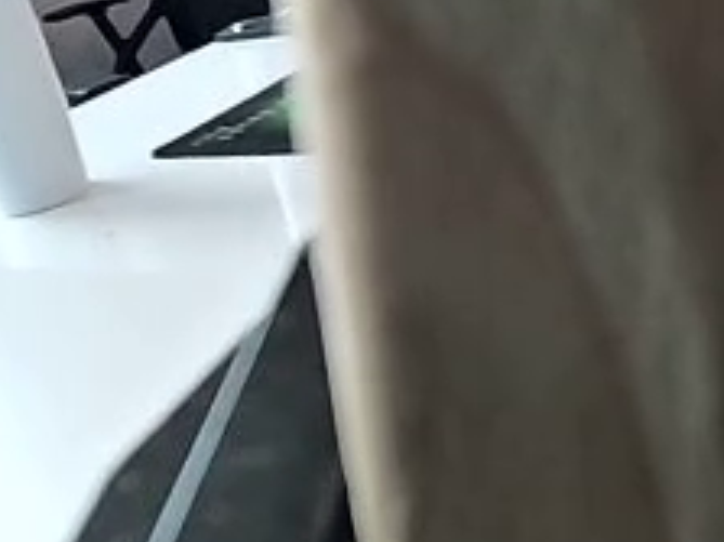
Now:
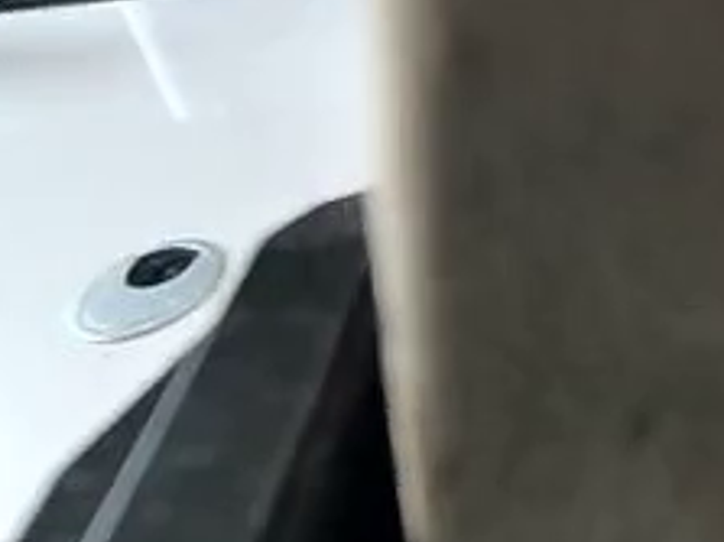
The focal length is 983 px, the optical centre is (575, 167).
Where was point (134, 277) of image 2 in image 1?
hidden
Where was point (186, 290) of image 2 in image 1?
hidden
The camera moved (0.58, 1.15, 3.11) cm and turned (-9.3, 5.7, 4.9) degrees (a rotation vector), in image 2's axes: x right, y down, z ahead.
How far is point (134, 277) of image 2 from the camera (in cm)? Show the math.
In image 1: hidden, so can't triangulate
Depth by eye ≈ 37.3 cm
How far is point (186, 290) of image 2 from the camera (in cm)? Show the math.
In image 1: hidden, so can't triangulate
Depth by eye ≈ 36.1 cm
